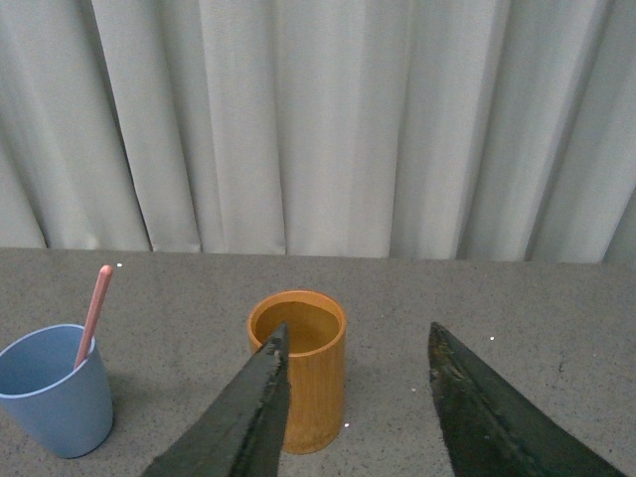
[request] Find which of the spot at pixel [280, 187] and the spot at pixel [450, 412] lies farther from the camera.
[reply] spot at pixel [280, 187]
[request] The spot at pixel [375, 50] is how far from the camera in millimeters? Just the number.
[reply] 479
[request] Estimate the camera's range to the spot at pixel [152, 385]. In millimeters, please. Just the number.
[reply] 417
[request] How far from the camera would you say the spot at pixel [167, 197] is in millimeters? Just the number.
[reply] 584
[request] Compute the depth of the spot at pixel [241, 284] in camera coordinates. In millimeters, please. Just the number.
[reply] 565
